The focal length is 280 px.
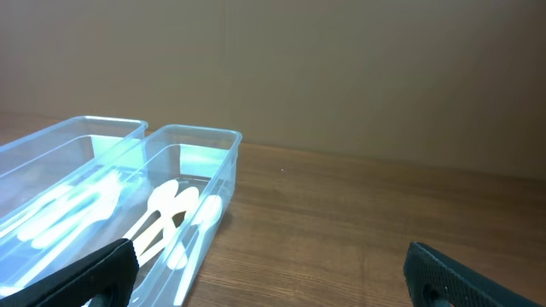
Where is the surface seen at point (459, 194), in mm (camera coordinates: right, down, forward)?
(346, 78, 503)

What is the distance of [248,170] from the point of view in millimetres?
529

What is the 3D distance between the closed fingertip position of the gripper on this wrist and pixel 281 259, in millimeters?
259

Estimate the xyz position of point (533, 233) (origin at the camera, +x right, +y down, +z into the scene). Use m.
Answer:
(0.399, 0.122, 0.416)

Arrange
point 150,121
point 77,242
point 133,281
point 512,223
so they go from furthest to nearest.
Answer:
point 150,121 → point 512,223 → point 77,242 → point 133,281

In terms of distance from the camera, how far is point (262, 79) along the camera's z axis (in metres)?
0.58

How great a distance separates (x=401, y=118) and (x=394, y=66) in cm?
10.9

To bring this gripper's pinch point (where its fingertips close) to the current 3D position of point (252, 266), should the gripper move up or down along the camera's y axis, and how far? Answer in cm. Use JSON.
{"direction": "down", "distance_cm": 9.8}

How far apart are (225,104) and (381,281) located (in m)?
0.46

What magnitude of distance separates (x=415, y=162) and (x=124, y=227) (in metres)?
0.57

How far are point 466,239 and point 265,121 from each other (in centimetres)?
42.0

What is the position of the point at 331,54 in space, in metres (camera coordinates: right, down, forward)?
(0.119, -0.193, 0.541)

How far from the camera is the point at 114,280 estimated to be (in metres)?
0.08

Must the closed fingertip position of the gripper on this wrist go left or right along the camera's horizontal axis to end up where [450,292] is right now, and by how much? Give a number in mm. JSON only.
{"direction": "right", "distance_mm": 47}

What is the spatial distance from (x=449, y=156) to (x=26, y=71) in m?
1.01

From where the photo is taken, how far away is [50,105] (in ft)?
2.30

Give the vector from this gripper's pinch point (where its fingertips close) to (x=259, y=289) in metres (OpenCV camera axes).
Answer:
(-0.011, 0.111, 0.199)

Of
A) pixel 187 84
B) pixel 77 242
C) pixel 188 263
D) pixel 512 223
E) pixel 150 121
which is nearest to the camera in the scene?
pixel 188 263

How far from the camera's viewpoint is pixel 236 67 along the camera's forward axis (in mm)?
583

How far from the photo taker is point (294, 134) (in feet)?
2.06

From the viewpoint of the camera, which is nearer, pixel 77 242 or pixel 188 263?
pixel 188 263

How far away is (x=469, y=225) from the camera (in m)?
0.42

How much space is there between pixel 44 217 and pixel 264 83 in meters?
0.43

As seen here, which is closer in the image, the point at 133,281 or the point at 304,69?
the point at 133,281

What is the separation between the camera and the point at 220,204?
1.225 feet

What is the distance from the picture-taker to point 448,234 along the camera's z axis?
39.9cm

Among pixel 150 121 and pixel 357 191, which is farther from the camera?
pixel 150 121
